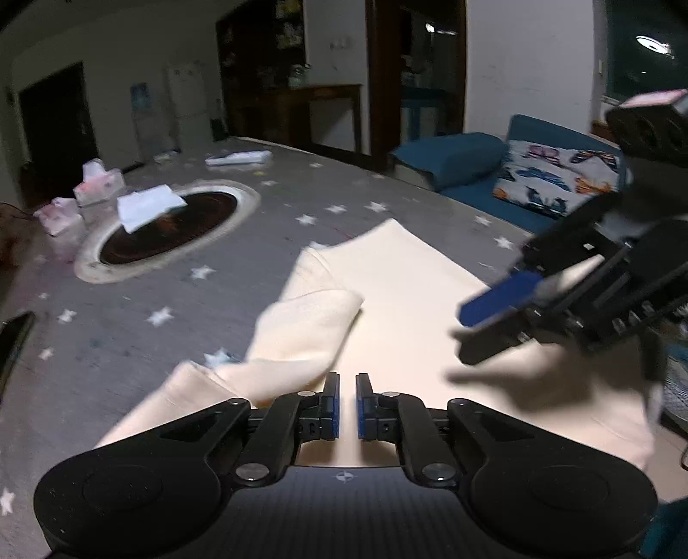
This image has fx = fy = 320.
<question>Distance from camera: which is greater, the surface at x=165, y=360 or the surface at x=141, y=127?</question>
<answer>surface at x=141, y=127</answer>
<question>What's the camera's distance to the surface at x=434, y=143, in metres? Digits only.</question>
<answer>1.213</answer>
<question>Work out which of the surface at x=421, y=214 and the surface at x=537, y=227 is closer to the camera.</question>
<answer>surface at x=421, y=214</answer>
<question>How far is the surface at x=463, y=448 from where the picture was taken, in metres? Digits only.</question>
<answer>0.074</answer>
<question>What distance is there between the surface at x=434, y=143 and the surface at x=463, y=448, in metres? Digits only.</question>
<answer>1.391</answer>
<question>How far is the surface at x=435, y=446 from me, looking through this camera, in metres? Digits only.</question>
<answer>0.070</answer>
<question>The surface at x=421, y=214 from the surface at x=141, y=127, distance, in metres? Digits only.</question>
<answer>4.793</answer>
